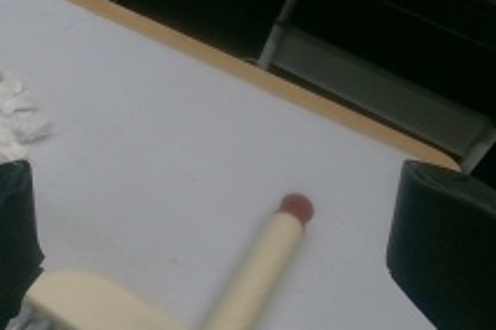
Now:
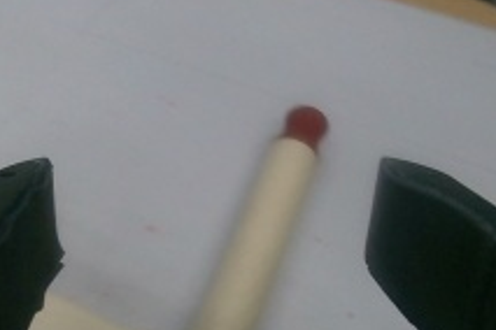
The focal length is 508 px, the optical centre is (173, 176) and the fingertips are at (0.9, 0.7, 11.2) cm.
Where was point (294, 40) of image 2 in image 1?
[291, 150]
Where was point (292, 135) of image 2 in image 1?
[287, 211]
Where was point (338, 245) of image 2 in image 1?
[314, 296]
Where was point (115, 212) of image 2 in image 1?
[146, 243]
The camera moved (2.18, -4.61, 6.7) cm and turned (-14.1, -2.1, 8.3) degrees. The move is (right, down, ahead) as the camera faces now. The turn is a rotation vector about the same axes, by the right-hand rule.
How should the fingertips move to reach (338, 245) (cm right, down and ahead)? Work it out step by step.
In image 1: (314, 296)
Lens distortion: small
Corrected for the turn = (314, 296) rotated by (14.1, 2.1, -8.3) degrees = (338, 147)
Shift in y = 147 - 245 = -98 px
Pixels from centre = 147 - 176 = -29 px
Depth = (focal length * move down - pixels from centre * move ahead) / shift = (508 * (-4.61) - (-29) * 6.7) / (-98) = (-2341.88 - (-194.3)) / (-98) = -2147.58 / (-98) = 21.9 cm
Right of the camera = (x - centre x) * depth / focal length = (338 - 173) * 21.9 / 508 = 7.1 cm
Down from the camera = (y - centre y) * depth / focal length = (245 - 176) * 21.9 / 508 = 3.0 cm
From the fingertips = (right, down, depth) - fingertips = (7.1, 3.0, 21.9) - (0.9, 0.7, 11.2) = (6.2, 2.3, 10.7) cm
Between the fingers? no
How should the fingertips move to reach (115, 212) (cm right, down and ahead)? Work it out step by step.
In image 1: (146, 243)
Lens distortion: small
Corrected for the turn = (146, 243) rotated by (14.1, 2.1, -8.3) degrees = (166, 120)
Shift in y = 120 - 212 = -92 px
Pixels from centre = 120 - 176 = -56 px
Depth = (focal length * move down - pixels from centre * move ahead) / shift = (508 * (-4.61) - (-56) * 6.7) / (-92) = (-2341.88 - (-375.2)) / (-92) = -1966.68 / (-92) = 21.4 cm
Right of the camera = (x - centre x) * depth / focal length = (115 - 173) * 21.4 / 508 = -2.4 cm
Down from the camera = (y - centre y) * depth / focal length = (212 - 176) * 21.4 / 508 = 1.5 cm
From the fingertips = (right, down, depth) - fingertips = (-2.4, 1.5, 21.4) - (0.9, 0.7, 11.2) = (-3.3, 0.8, 10.2) cm
Between the fingers? no
